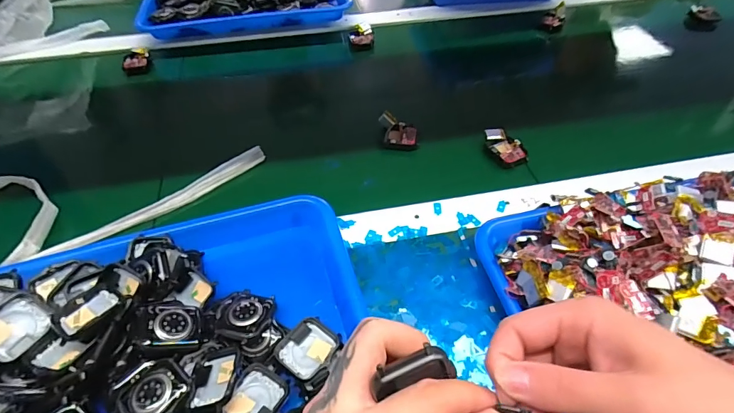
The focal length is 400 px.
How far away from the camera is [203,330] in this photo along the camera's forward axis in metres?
0.310

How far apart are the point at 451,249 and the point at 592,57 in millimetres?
1145

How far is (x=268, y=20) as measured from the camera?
62.4cm

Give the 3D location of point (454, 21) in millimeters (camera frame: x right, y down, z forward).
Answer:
(159, -333, 731)

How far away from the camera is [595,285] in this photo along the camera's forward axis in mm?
289

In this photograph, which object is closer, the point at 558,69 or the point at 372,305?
the point at 372,305

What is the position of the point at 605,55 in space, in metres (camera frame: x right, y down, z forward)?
(0.712, -0.449, 1.194)

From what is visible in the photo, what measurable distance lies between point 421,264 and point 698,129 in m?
1.170

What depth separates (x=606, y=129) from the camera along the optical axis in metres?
1.334

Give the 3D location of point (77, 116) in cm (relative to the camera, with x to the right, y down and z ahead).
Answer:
(-53.7, -16.6, 76.3)

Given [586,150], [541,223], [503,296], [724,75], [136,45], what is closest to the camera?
[503,296]

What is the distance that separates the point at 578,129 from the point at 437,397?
1.455m

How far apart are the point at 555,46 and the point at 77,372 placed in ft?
4.585

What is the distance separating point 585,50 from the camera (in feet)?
4.006

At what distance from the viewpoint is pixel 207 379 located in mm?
290

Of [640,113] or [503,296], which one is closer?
[503,296]

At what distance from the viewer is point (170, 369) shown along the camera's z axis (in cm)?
27.5

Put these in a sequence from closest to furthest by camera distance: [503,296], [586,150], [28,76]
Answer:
[503,296] < [28,76] < [586,150]

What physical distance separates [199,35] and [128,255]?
414 mm

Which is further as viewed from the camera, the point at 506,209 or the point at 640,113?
the point at 640,113

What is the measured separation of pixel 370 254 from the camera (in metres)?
0.382

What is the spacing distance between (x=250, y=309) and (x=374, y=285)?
0.109 metres

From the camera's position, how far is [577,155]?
1.458 metres
